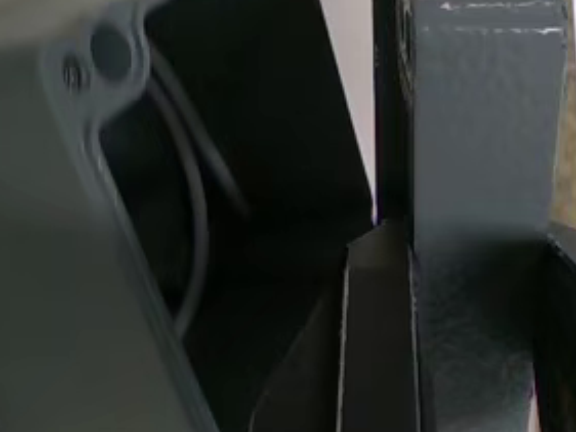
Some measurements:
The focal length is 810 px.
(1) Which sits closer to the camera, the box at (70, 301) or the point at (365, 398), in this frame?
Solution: The point at (365, 398)
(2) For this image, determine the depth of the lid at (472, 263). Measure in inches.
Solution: Around 3.4in
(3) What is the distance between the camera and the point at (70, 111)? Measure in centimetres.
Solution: Around 8.6cm
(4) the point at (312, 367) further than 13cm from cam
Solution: No
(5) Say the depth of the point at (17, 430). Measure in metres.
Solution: Around 0.115m
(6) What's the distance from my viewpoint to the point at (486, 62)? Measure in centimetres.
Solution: Around 7.8cm
